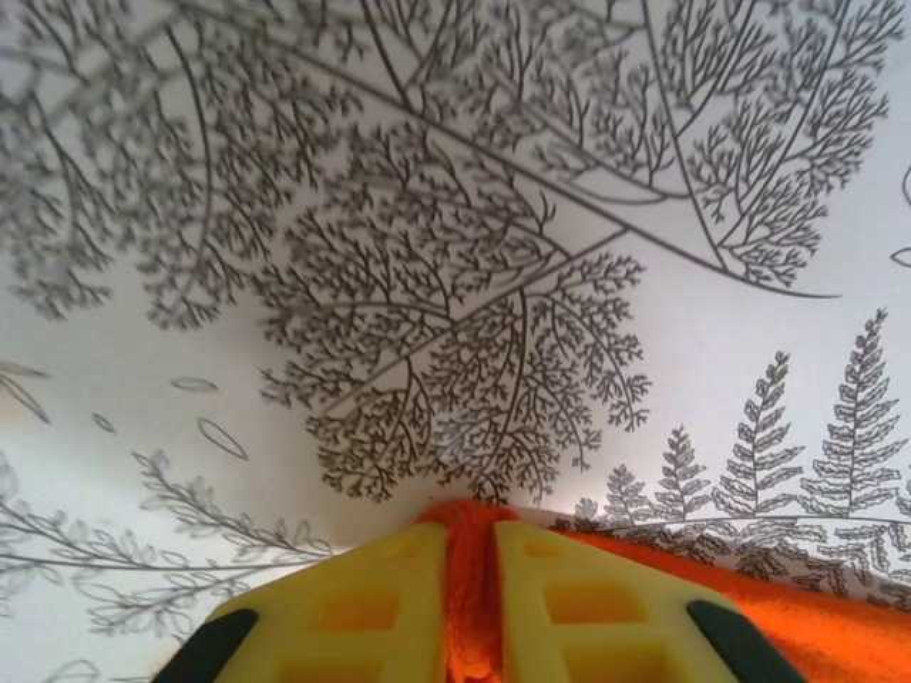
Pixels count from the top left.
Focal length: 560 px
The depth of the orange cloth at (836, 639) is 0.115 meters.
The orange cloth at (836, 639) is positioned to the gripper's right.
